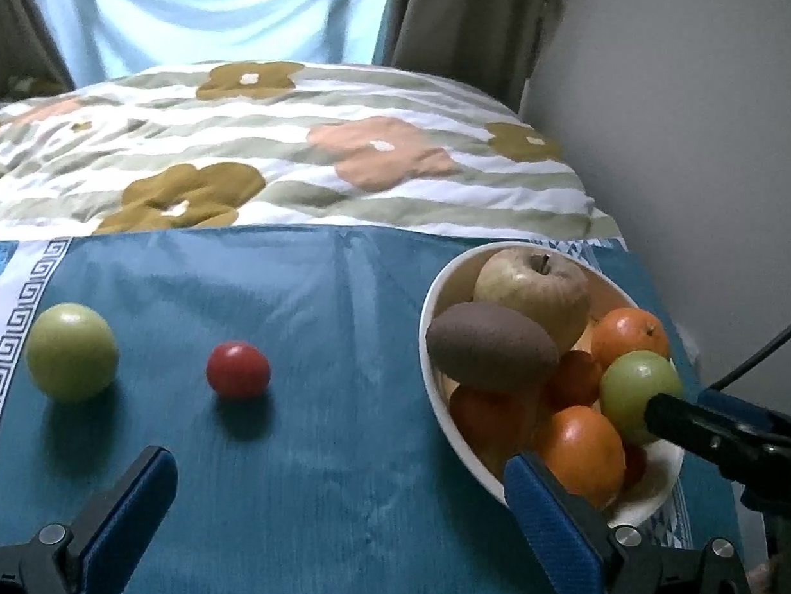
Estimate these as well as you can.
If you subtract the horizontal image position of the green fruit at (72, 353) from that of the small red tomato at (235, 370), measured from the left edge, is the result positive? yes
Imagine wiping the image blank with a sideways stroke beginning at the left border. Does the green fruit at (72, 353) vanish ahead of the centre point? yes
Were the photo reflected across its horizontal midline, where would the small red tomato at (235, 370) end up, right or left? left
